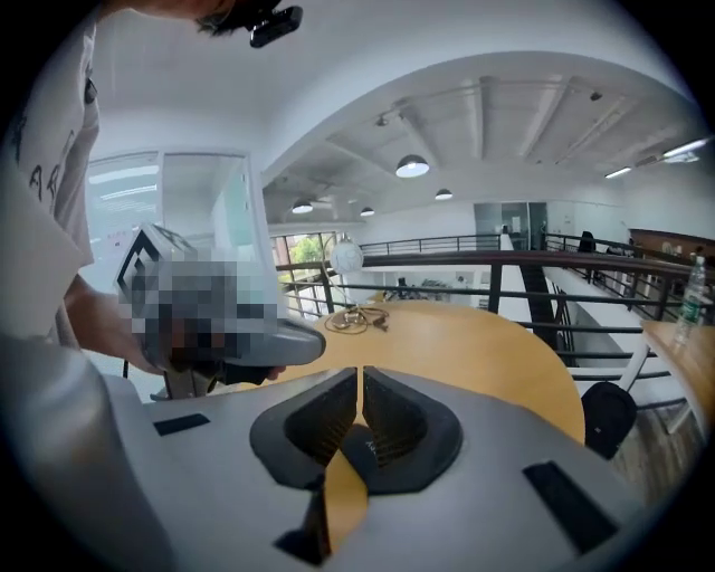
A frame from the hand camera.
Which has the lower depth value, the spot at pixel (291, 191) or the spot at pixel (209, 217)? The spot at pixel (209, 217)
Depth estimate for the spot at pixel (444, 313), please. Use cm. 71 cm
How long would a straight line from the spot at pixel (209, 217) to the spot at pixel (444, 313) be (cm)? 329 cm
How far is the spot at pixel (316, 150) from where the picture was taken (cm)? 284 cm
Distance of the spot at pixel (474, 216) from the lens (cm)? 455 cm
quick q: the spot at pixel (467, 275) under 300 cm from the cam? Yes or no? No
